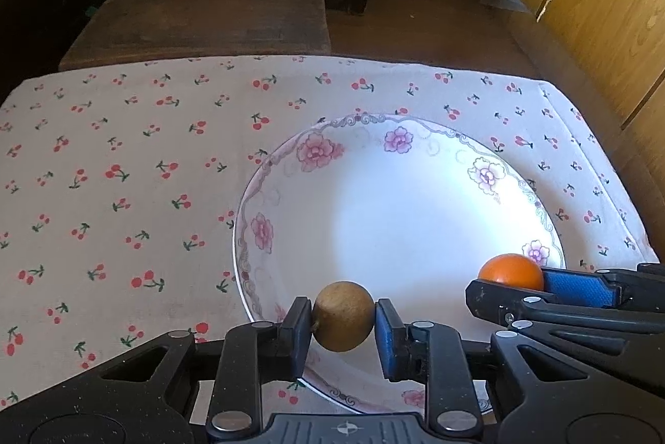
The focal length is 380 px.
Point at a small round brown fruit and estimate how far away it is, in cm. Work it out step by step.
Location: (343, 315)
Edges: (343, 281), (343, 351)
Size in the image = 351 - 281 = 70 px
True size ≈ 2.8 cm
Distance = focal length × true size / size in the image = 380 × 2.8 / 70 = 15.2 cm
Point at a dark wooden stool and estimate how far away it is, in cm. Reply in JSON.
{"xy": [210, 20], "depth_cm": 34.3}
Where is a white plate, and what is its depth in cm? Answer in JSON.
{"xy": [400, 207], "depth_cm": 24.1}
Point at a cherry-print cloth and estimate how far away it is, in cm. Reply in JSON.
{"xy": [88, 216], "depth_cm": 20.4}
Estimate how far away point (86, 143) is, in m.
0.235
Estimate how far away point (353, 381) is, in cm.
16.4
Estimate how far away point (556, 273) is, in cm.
17.5
